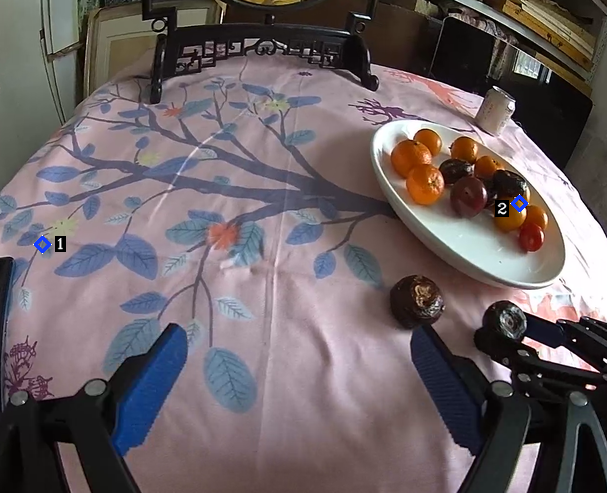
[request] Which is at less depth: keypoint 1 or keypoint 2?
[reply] keypoint 1
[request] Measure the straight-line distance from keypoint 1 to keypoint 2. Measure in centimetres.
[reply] 46 centimetres
